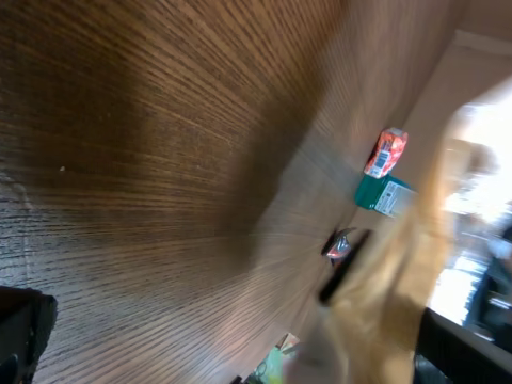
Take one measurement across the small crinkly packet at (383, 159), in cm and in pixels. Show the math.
Physical size ≈ 7.5 cm
Opposite edges: (375, 177), (397, 129)
Size in pixels = √((397 - 375)² + (177 - 129)²) = 53 px
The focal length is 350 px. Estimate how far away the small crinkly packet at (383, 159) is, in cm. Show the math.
Depth = focal length · physical size / size in pixels = 350 · 7.5 / 53 = 49.5 cm
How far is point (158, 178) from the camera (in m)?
0.117
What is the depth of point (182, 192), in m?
0.135
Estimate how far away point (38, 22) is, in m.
0.064
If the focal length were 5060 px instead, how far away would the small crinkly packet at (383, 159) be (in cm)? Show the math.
Depth = focal length · physical size / size in pixels = 5060 · 7.5 / 53 = 716.0 cm
